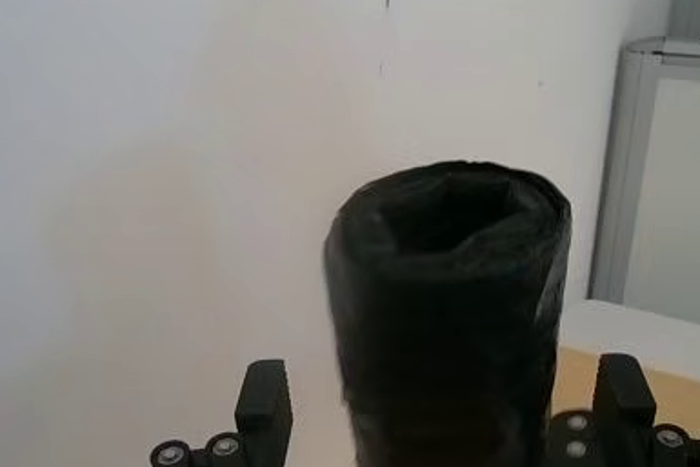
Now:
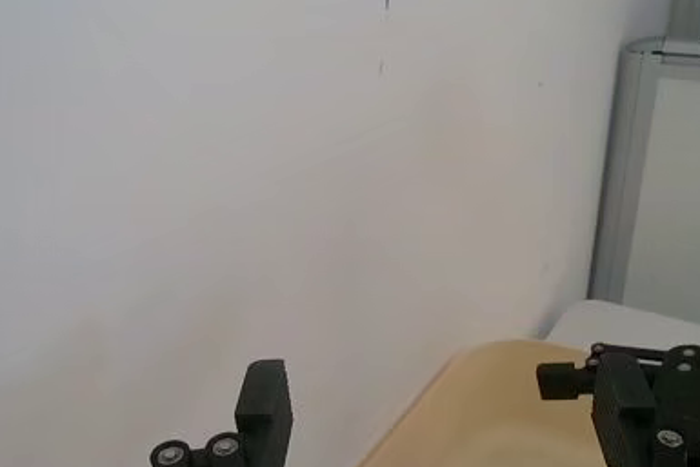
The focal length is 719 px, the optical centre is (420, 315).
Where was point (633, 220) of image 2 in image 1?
[633, 220]
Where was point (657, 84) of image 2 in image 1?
[657, 85]
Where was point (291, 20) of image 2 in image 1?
[292, 24]
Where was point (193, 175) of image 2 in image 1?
[195, 177]
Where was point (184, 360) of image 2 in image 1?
[187, 361]
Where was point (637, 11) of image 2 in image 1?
[637, 12]
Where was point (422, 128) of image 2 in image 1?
[423, 129]
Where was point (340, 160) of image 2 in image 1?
[341, 162]
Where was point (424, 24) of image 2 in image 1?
[424, 26]
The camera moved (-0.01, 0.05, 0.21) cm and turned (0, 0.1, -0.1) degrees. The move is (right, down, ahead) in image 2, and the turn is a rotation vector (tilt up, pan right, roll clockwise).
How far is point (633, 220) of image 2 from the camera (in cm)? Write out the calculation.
Match in image 1: (633, 220)
Lens distortion: small
With the camera's turn undone = (633, 220) rotated by (0, -0.1, 0.1) degrees = (632, 220)
Shift in x = 632 - 633 = -1 px, too small to triangulate
Depth by eye ~ 79.6 cm
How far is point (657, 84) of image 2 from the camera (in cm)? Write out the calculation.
Match in image 1: (657, 85)
Lens distortion: small
With the camera's turn undone = (657, 85) rotated by (0, -0.1, 0.1) degrees = (656, 86)
Shift in y = 86 - 84 = 2 px, too small to triangulate
Depth by eye ~ 72.8 cm
